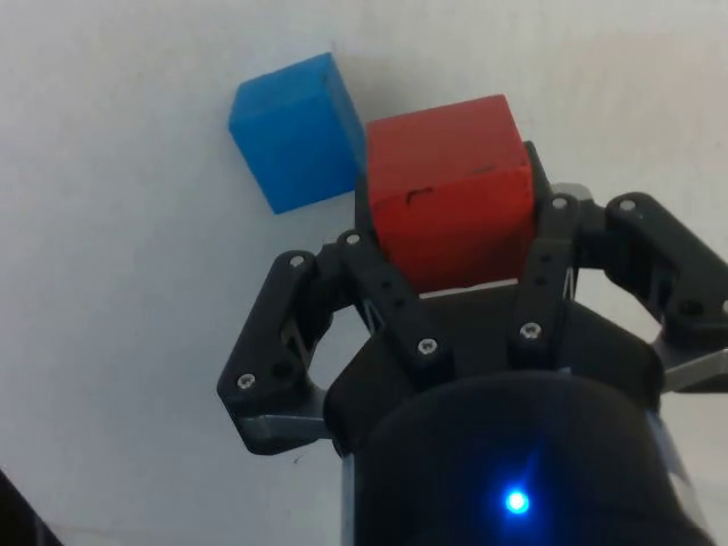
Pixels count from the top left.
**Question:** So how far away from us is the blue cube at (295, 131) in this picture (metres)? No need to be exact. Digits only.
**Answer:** 0.31

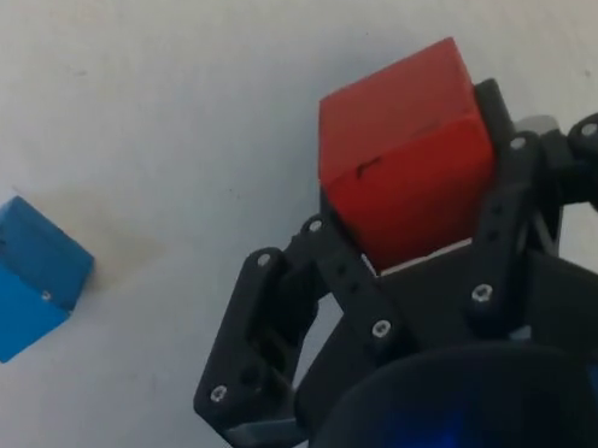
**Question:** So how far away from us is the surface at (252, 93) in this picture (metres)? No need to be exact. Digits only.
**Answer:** 0.34

